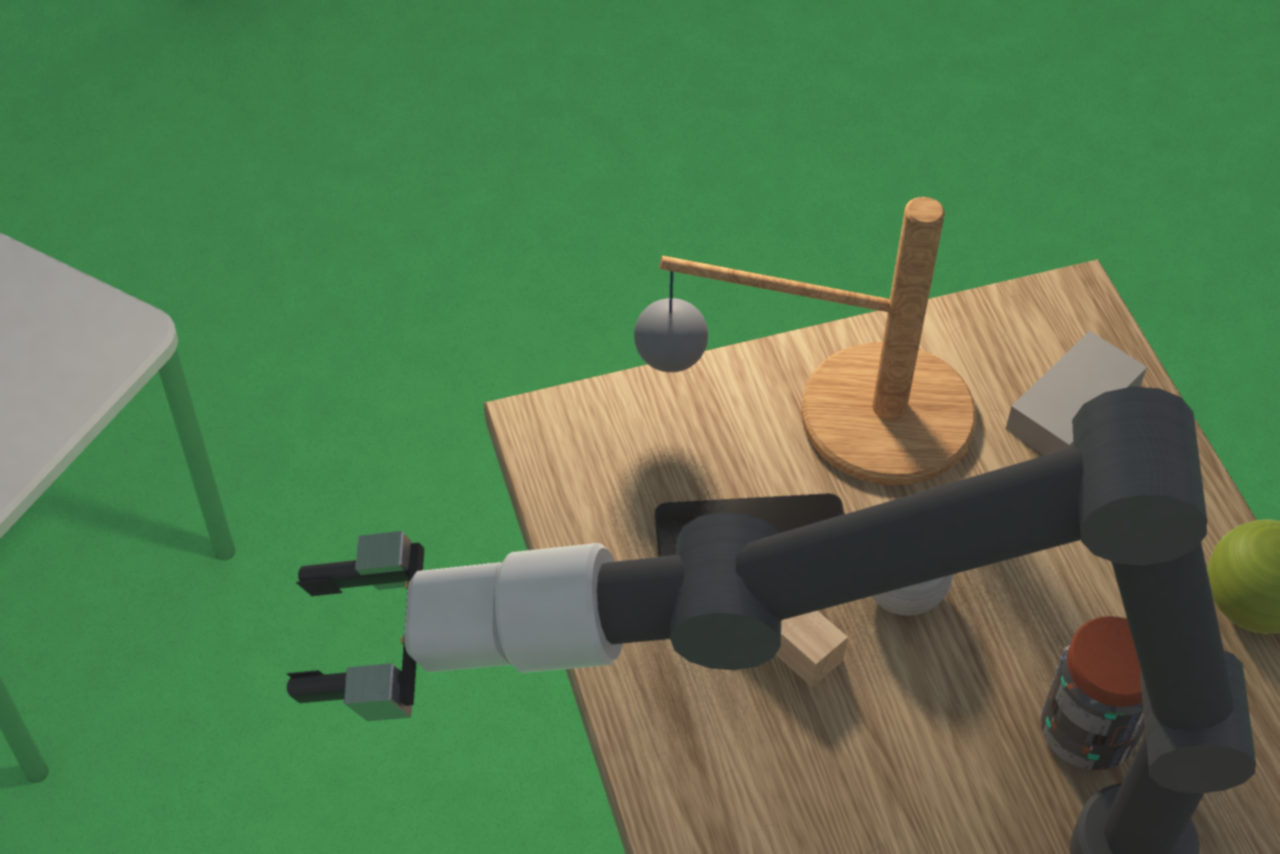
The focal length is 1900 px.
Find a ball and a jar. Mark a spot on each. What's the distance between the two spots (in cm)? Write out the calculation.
Ball: at (671, 335), depth: about 142.1 cm
Jar: at (1096, 697), depth: about 125.7 cm
Gap in the image plane: about 37.2 cm
Depth gap = 142.1 - 125.7 = 16.4 cm
Distance = sqrt(gap in the image plane^2 + depth gap^2) = sqrt(37.2^2 + 16.4^2) = 40.7 cm
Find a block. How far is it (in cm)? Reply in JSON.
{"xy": [1069, 391], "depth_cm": 149.6}
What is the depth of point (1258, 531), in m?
1.36
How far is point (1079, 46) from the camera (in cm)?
318.9
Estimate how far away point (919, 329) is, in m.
1.42
